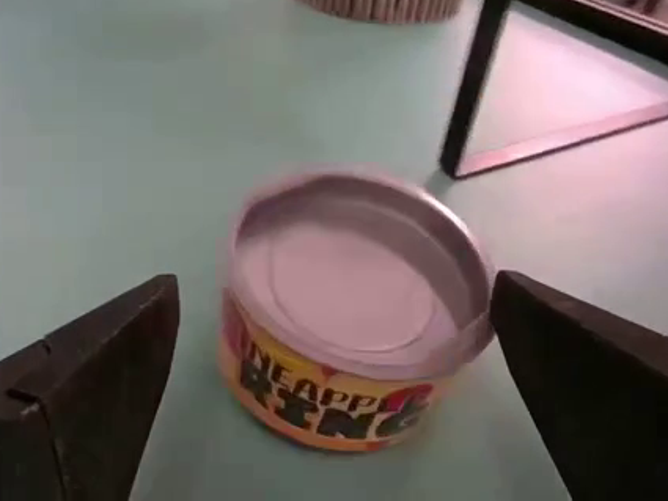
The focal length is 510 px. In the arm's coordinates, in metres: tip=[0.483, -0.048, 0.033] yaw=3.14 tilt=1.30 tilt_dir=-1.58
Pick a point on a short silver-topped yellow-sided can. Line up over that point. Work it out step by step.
Short silver-topped yellow-sided can: pixel (354, 305)
Spot straight below the gripper: (347, 321)
Error right in the image ≈ 0.002 m
Error up in the image ≈ 0.004 m
Image right, in the arm's axes = (cos(yaw), sin(yaw)) = (cos(3.14), sin(3.14)) = (-1.000, 0.002)
Image up, in the arm's axes = (-sin(yaw), cos(yaw)) = (-0.002, -1.000)
Move = error right * image right + error up * image up = 0.002 * (-1.000, 0.002) + 0.004 * (-0.002, -1.000) = (-0.002, -0.004) m
Goal = tip + move = (0.483, -0.048) + (-0.002, -0.004) = (0.481, -0.052) m
Length of the move = sqrt((-0.002)^2 + (-0.004)^2) = 0.004 m
Lined up already (within 0.02 m)? 0.004 < 0.02, so yes
